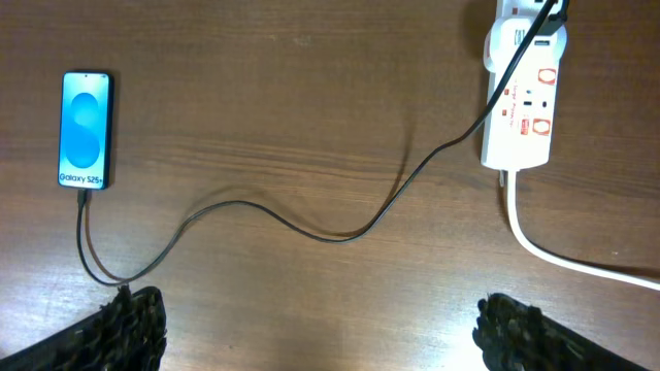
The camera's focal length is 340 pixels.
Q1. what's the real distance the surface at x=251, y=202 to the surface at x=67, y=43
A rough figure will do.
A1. Between the surface at x=251, y=202 and the surface at x=67, y=43, the distance is 14 inches.

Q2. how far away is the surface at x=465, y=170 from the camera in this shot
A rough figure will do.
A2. The camera depth at the surface at x=465, y=170 is 15 inches.

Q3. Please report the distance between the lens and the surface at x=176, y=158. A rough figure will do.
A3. Relative to the camera, the surface at x=176, y=158 sits at a depth of 18 inches.

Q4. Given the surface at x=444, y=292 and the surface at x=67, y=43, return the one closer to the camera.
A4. When the surface at x=444, y=292 and the surface at x=67, y=43 are compared by distance to the camera, the closer is the surface at x=444, y=292.

